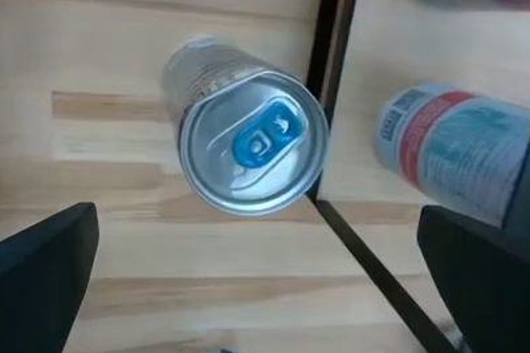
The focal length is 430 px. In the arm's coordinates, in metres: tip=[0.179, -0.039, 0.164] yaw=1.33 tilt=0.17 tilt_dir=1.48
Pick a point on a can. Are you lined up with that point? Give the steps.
Can: at (248, 117)
Where the gripper would land: (230, 164)
Error right in the image ≈ 0.006 m
Error up in the image ≈ 0.016 m
Image right, in the arm's axes = (cos(yaw), sin(yaw)) = (cos(1.33), sin(1.33)) = (0.238, 0.971)
Image up, in the arm's axes = (-sin(yaw), cos(yaw)) = (-0.971, 0.238)
Move = error right × image right + error up × image up = 0.006 × (0.238, 0.971) + 0.016 × (-0.971, 0.238) = (-0.014, 0.010) m
Target = tip + move = (0.179, -0.039) + (-0.014, 0.010) = (0.165, -0.029) m
Distance to move = √((-0.014)² + 0.010²) = 0.017 m
Lined up (within 0.02 m)? 0.017 < 0.02, so yes
